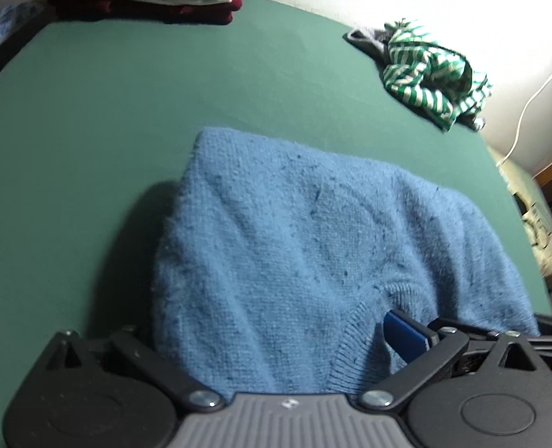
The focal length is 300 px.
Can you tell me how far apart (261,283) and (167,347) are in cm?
4.4

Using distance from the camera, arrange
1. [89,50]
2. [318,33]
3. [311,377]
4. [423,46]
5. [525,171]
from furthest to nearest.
[525,171]
[318,33]
[423,46]
[89,50]
[311,377]

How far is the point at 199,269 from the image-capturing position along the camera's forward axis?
0.105 m

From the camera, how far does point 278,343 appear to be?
0.350 ft

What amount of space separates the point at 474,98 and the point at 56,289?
60.6cm

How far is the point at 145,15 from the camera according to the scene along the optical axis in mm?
291

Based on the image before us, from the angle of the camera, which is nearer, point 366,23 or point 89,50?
point 89,50

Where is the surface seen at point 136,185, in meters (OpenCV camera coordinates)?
(-0.094, -0.027, 0.184)

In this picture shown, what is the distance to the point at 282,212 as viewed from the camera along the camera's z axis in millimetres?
135

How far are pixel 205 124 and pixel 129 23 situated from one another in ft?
0.726

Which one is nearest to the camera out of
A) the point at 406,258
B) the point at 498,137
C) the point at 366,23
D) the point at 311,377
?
the point at 311,377

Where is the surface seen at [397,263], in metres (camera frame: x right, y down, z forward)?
(0.074, 0.023, 0.168)

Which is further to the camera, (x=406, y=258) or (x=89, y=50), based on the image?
(x=89, y=50)

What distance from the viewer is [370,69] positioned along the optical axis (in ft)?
1.359

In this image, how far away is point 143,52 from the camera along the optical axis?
25.5cm

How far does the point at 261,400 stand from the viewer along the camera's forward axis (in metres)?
0.059

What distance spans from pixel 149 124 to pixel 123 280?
12.7 centimetres

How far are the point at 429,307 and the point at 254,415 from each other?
158mm

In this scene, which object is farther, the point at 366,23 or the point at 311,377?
the point at 366,23

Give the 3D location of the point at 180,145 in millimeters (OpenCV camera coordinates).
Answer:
(-73, -60, 212)

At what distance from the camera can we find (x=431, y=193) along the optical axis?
195 millimetres

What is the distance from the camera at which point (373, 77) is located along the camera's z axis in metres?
0.401

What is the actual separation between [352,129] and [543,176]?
4.549ft
